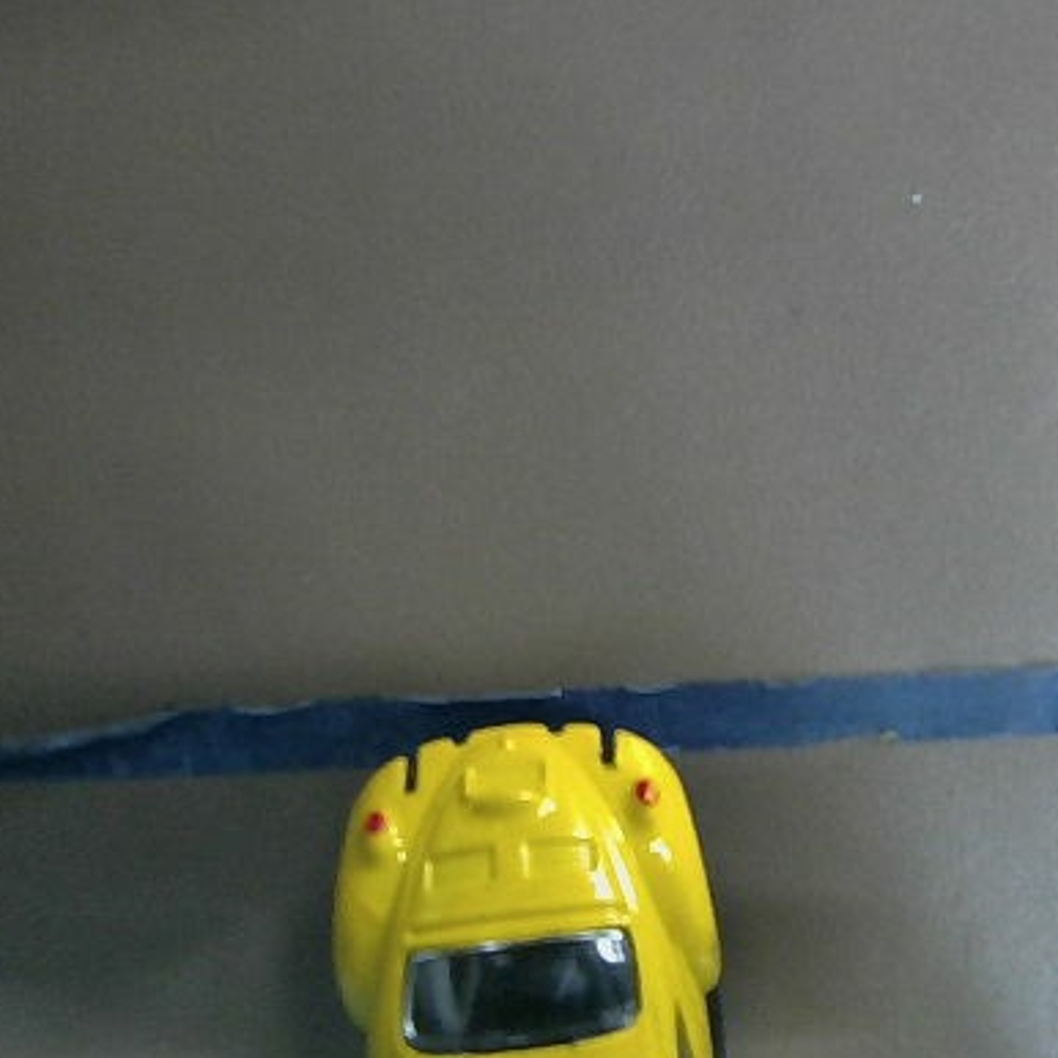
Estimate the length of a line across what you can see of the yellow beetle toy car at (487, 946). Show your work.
Actual size ≈ 4.5 cm
Opposite edges: (335, 954), (715, 936)
Size in pixels = √((715 - 335)² + (954 - 936)²) = 380 px
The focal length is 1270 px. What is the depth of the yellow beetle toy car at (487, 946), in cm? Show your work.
Depth = focal length · actual size / size in pixels = 1270 · 4.5 / 380 = 15.0 cm
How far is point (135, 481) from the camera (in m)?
0.160
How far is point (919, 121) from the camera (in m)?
0.153
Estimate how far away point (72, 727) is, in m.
0.167
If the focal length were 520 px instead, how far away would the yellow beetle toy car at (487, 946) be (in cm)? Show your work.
Depth = focal length · actual size / size in pixels = 520 · 4.5 / 380 = 6.2 cm
